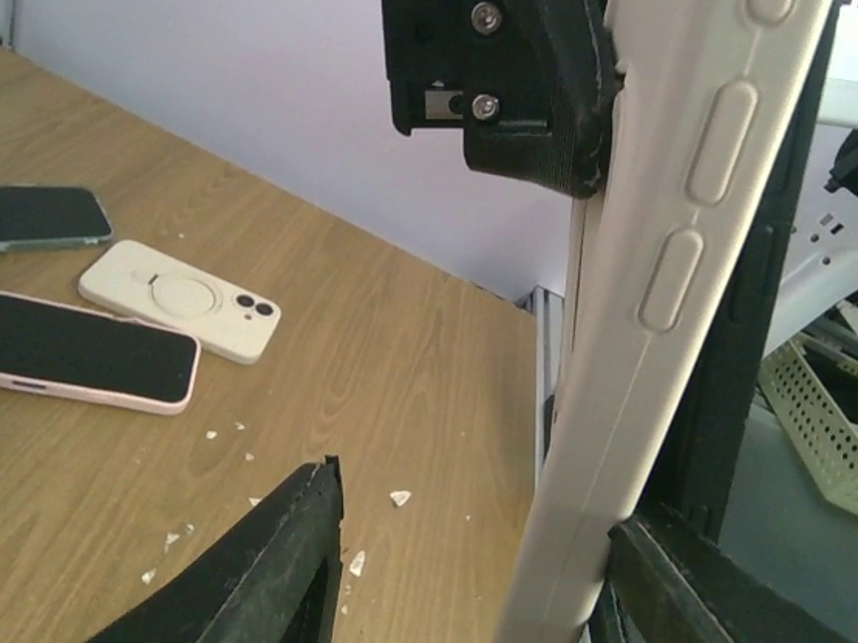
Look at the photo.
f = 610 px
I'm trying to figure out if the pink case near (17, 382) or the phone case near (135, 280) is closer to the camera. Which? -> The pink case
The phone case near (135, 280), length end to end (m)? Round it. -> 0.15 meters
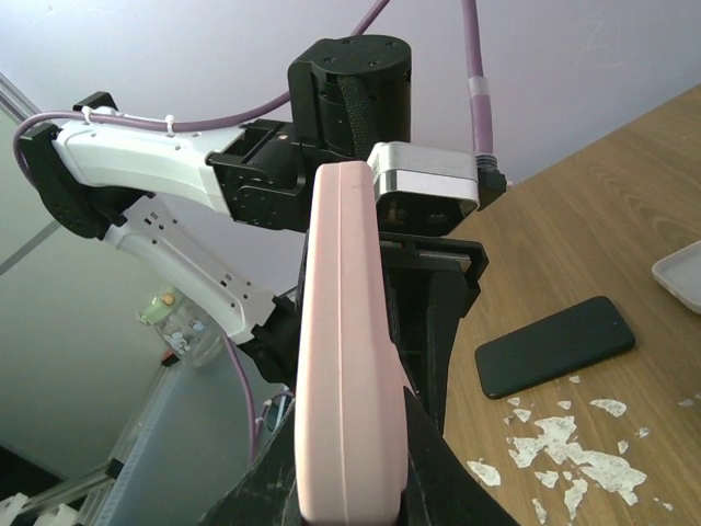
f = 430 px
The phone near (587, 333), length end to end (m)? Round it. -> 0.15 meters
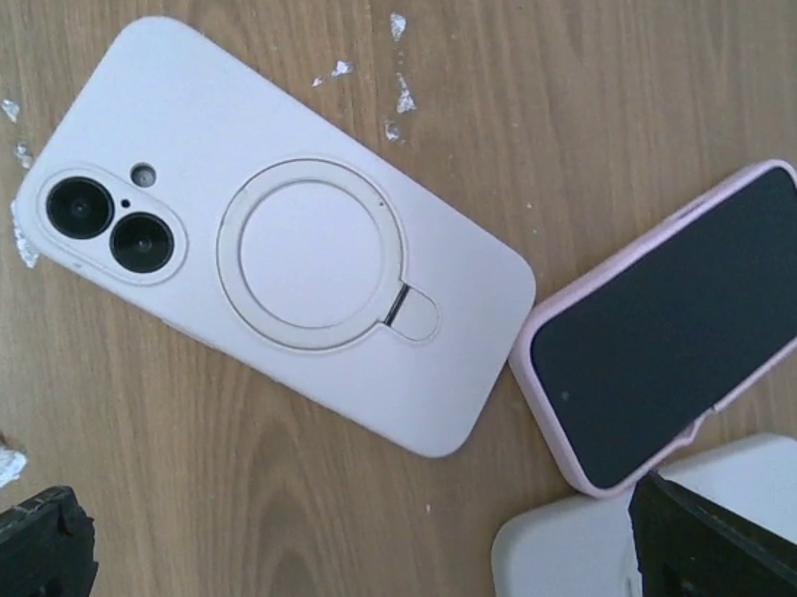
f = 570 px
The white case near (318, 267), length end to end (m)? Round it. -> 0.15 meters
